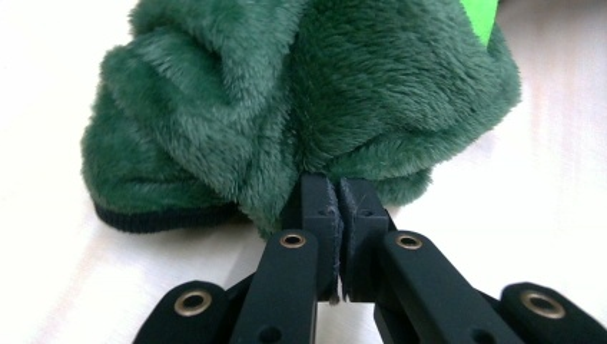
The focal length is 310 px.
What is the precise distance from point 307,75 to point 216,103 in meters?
0.03

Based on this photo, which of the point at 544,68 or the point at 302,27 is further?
the point at 544,68

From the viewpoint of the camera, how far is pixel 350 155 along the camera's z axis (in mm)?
90

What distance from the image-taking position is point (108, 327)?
0.333ft

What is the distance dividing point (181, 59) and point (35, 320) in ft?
0.32

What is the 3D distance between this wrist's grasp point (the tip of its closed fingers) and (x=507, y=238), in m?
0.07

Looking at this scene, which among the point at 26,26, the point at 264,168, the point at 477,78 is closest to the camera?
the point at 477,78

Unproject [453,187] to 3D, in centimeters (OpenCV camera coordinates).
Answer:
(6.3, 0.6, 13.1)

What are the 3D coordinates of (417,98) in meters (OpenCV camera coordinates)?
(0.033, -0.021, 0.090)

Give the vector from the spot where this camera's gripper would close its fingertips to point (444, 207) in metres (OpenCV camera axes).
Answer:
(0.048, 0.007, 0.013)

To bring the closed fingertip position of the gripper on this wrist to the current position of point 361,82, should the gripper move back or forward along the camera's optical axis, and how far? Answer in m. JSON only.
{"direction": "back", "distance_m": 0.020}

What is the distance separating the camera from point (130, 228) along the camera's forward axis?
0.347ft

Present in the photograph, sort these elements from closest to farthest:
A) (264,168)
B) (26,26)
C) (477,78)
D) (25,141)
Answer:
1. (477,78)
2. (264,168)
3. (25,141)
4. (26,26)

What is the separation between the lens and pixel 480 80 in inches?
3.34

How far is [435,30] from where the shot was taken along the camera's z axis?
0.277 ft

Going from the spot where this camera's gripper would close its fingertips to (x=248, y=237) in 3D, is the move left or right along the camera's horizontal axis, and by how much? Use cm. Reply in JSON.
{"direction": "left", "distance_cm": 3.0}

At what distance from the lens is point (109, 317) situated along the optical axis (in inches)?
4.04

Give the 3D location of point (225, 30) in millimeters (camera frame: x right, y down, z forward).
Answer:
(-23, -42, 92)

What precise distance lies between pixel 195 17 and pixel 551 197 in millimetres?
154

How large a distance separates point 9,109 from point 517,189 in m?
0.23

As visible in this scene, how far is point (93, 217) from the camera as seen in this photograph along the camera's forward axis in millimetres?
118

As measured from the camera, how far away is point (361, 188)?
8.7 centimetres

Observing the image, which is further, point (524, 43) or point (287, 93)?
point (524, 43)

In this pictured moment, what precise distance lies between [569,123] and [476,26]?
97mm

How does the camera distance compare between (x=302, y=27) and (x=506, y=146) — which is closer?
(x=302, y=27)

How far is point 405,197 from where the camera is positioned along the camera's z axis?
103 millimetres
